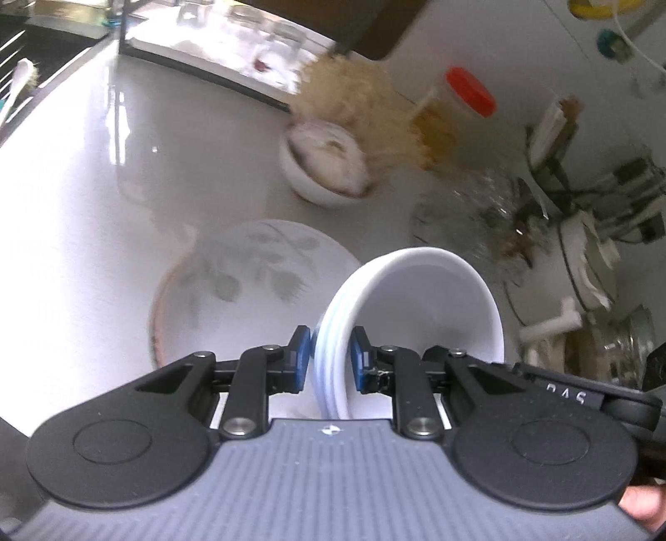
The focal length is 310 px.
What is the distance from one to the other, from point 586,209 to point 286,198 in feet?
1.885

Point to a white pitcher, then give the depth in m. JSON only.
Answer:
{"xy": [583, 258], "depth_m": 0.369}

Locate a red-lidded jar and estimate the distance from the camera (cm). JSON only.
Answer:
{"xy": [466, 96], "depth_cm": 36.9}

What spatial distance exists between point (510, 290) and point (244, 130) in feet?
1.615

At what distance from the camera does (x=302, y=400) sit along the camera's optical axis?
246mm

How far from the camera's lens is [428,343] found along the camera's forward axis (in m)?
0.198

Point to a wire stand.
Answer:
(470,212)

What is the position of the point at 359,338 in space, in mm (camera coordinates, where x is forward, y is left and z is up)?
(128, -11, -32)

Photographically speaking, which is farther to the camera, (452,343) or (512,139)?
(512,139)

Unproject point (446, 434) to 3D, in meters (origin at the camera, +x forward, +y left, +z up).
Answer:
(0.058, -0.025, -0.038)

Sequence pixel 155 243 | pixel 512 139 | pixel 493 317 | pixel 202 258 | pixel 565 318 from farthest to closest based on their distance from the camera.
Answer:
pixel 512 139, pixel 565 318, pixel 155 243, pixel 202 258, pixel 493 317

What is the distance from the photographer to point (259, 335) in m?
0.248

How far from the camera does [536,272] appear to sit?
1.467 ft

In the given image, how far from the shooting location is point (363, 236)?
0.370m

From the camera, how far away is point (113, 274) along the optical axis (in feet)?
0.705

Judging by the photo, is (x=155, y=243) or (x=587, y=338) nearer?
(x=155, y=243)

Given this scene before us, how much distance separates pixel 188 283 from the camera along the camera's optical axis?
0.686ft

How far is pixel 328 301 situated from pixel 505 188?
24.9 cm

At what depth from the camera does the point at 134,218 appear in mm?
240

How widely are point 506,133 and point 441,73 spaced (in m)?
0.156
